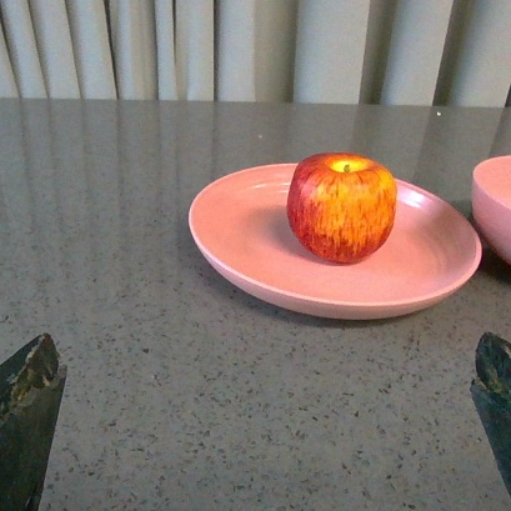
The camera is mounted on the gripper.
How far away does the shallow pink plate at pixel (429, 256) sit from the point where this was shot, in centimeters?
I'd say 34 cm.
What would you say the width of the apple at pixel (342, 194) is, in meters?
Something like 0.07 m.
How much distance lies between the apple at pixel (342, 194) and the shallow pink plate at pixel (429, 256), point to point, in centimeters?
It's about 9 cm.
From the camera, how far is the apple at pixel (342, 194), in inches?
The apple at pixel (342, 194) sits about 12 in away.
